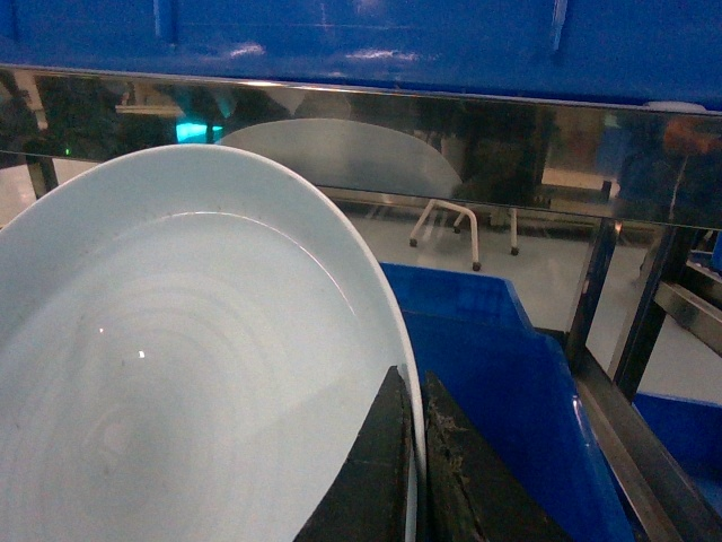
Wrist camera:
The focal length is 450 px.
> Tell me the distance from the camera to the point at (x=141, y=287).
14.5 centimetres
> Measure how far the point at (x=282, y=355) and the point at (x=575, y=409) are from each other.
37.0 centimetres
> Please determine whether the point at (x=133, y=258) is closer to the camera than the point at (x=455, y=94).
yes
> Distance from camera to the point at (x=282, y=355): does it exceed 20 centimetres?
no
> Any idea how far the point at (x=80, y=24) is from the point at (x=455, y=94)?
19.5 centimetres
